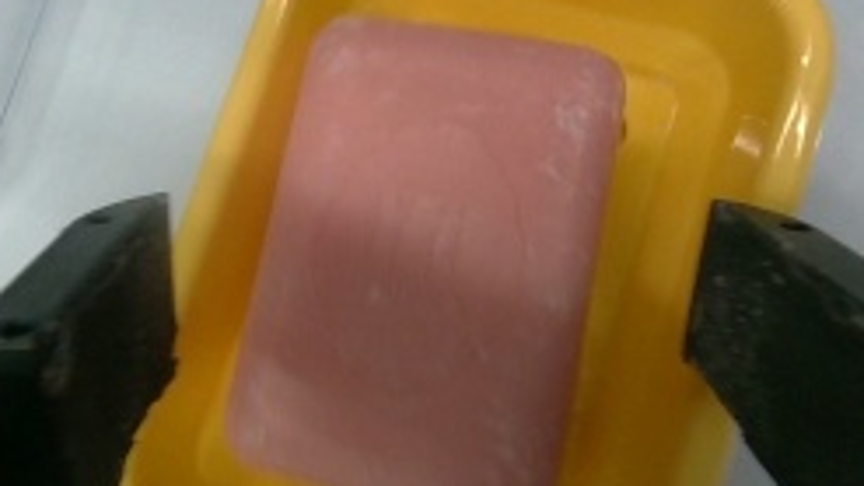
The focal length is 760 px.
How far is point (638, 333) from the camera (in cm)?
13.3
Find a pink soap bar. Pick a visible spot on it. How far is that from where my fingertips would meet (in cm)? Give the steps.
Where the fingertips would meet: pixel (415, 257), depth ≈ 11.2 cm
Pink soap bar: pixel (400, 396), depth ≈ 11.3 cm
Forward = object depth − fingertip depth = 11.3 − 11.2 = 0.1 cm
Right of the fingertips ≈ -0.2 cm
Down from the fingertips ≈ 2.1 cm
Distance = √(forward² + right² + down²) = √(0.1² + (-0.2)² + 2.1²) = 2.1 cm
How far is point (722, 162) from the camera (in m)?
0.128
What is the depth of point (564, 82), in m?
0.117
